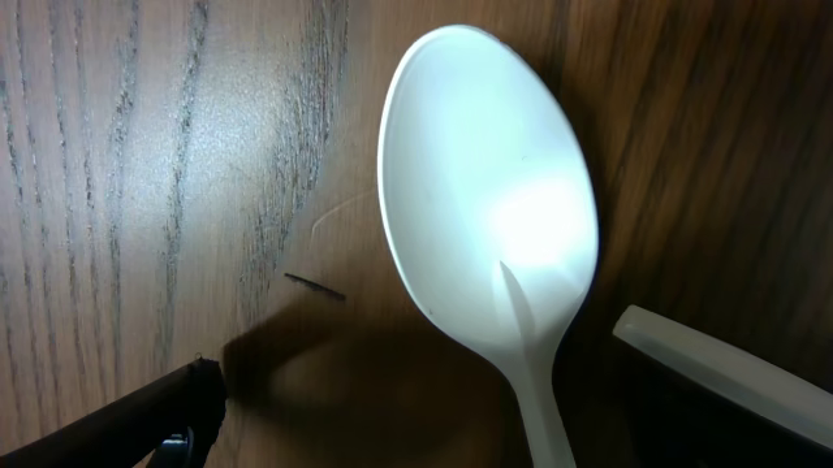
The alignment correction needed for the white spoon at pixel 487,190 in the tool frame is 1.4 cm right and 4.3 cm up.
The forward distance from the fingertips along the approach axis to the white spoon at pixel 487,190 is 0.8 cm.
